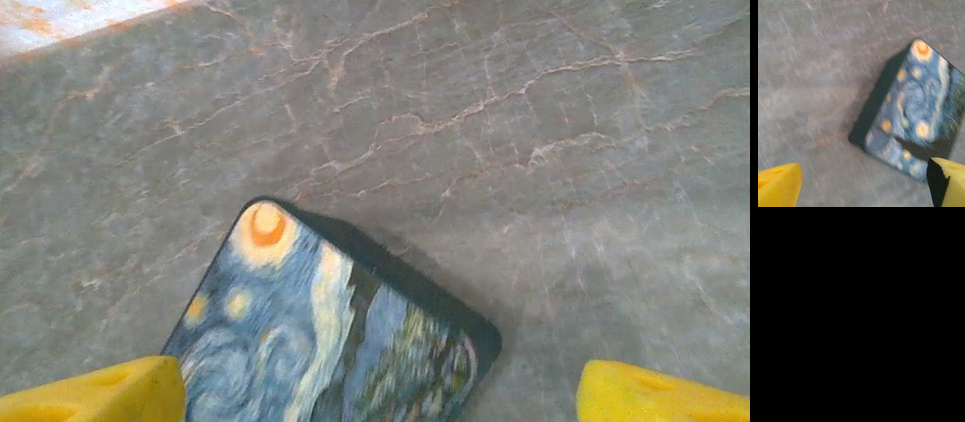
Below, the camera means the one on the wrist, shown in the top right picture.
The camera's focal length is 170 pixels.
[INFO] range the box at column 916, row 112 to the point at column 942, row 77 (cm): 7
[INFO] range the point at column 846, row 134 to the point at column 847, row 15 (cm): 19
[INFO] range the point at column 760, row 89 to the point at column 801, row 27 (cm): 11
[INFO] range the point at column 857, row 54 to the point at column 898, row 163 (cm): 18
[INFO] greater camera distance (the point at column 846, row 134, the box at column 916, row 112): point at column 846, row 134
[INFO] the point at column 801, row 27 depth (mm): 253
